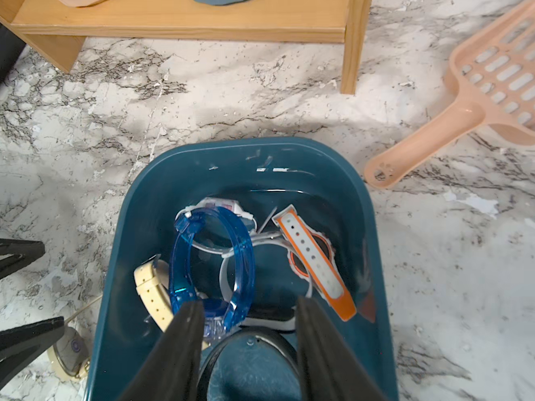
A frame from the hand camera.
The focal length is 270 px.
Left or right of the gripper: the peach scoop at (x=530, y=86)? right
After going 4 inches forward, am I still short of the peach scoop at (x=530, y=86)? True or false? true
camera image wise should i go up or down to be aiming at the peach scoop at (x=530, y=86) up
